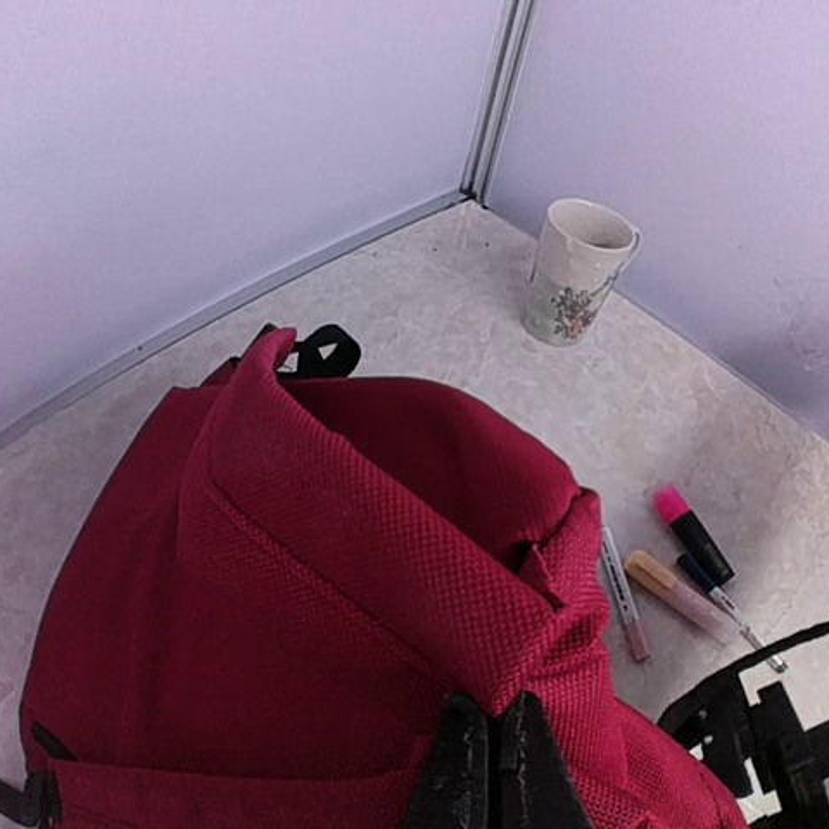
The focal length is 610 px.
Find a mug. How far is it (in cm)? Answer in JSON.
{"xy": [588, 266], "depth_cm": 57.2}
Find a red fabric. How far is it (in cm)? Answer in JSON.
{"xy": [308, 560], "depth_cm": 10.1}
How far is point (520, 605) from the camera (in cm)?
8.3
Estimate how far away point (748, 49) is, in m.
0.544
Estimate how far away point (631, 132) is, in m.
0.692
